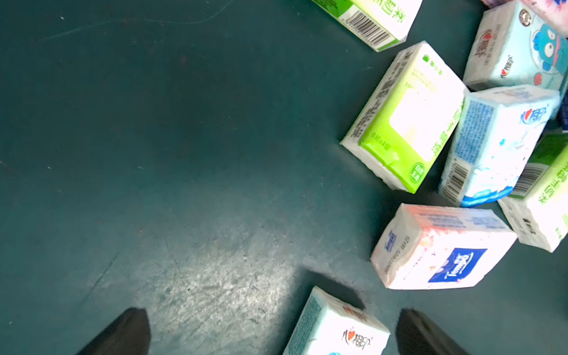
Q1. What depth would a depth sensor at the camera report for the point at x=359, y=54? Round it.
A1. The depth is 19 centimetres.

Q2. How far does the point at x=452, y=112 lie from the point of view of this shot? Round it.
A2. 18 centimetres or so.

Q3. Quick one: depth of the point at x=167, y=133? Round it.
A3. About 16 centimetres from the camera.

Q4. Is the point at x=249, y=265 less than 10 centimetres out from the lens? Answer yes or no.
A4. no

Q5. How far does the camera sit from the point at x=174, y=338? Round it.
A5. 17 centimetres, roughly.

Q6. Let me know the depth of the point at x=162, y=173. Round it.
A6. The camera is 16 centimetres from the point at x=162, y=173.

Q7. Does the point at x=397, y=19 sit beyond the 11 centimetres mark from the camera? Answer yes or no.
A7. yes

